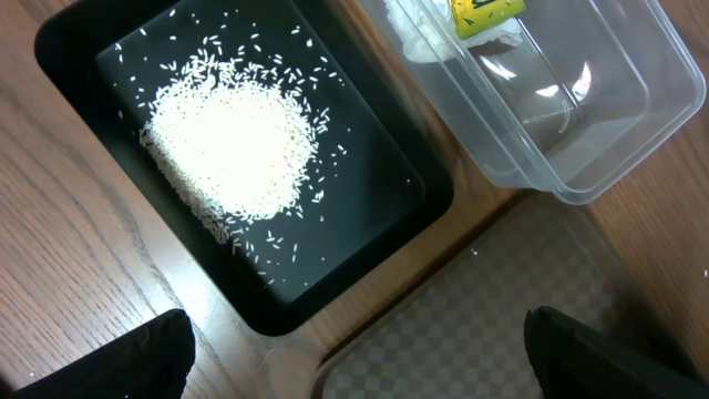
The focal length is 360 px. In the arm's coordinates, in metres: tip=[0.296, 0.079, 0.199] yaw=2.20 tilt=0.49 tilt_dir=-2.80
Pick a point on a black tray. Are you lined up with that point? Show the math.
Black tray: at (390, 190)
Where the gripper would land: (318, 243)
Gap right in the image ≈ 0.061 m
Gap up in the image ≈ 0.046 m
Image right, in the arm's axes = (cos(yaw), sin(yaw)) = (cos(2.20), sin(2.20)) = (-0.589, 0.808)
Image up, in the arm's axes = (-sin(yaw), cos(yaw)) = (-0.808, -0.589)
Move = gap right * image right + gap up * image up = 0.061 * (-0.589, 0.808) + 0.046 * (-0.808, -0.589) = (-0.073, 0.022) m
New position = tip + move = (0.296, 0.079) + (-0.073, 0.022) = (0.223, 0.101) m
Length of the move = sqrt((-0.073)^2 + 0.022^2) = 0.076 m
Lined up (within 0.02 m)? 0.076 >= 0.02, so no
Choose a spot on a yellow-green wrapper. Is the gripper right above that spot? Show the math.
Yellow-green wrapper: at (469, 17)
Where the gripper would land: (318, 243)
Gap right in the image ≈ 0.109 m
Gap up in the image ≈ 0.178 m
Image right, in the arm's axes = (cos(yaw), sin(yaw)) = (cos(2.20), sin(2.20)) = (-0.589, 0.808)
Image up, in the arm's axes = (-sin(yaw), cos(yaw)) = (-0.808, -0.589)
Move = gap right * image right + gap up * image up = 0.109 * (-0.589, 0.808) + 0.178 * (-0.808, -0.589) = (-0.208, -0.017) m
New position = tip + move = (0.296, 0.079) + (-0.208, -0.017) = (0.088, 0.062) m
Length of the move = sqrt((-0.208)^2 + (-0.017)^2) = 0.209 m
Lined up (within 0.02 m)? 0.209 >= 0.02, so no
